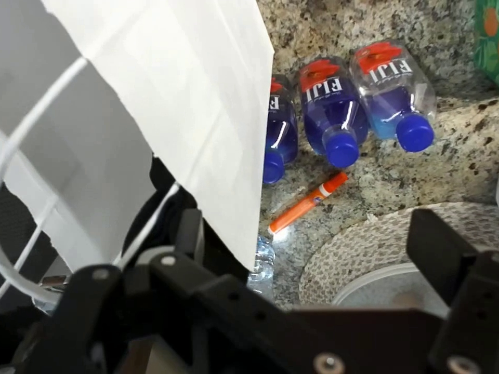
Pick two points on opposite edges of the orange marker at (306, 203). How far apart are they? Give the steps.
Physical size ~ 12.8 cm
Edge pixels: (269, 232), (345, 174)
Apparent size = sqrt((345 - 269)**2 + (232 - 174)**2) = 96 px
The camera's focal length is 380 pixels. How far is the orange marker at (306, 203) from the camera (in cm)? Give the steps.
Distance from the camera = focal length * physical size / apparent size = 380 * 12.8 / 96 = 50.7 cm
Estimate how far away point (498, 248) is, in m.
0.514
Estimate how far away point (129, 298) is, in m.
0.109
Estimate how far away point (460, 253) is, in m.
0.125
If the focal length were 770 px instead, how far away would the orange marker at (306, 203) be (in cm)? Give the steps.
Distance from the camera = focal length * physical size / apparent size = 770 * 12.8 / 96 = 102.7 cm
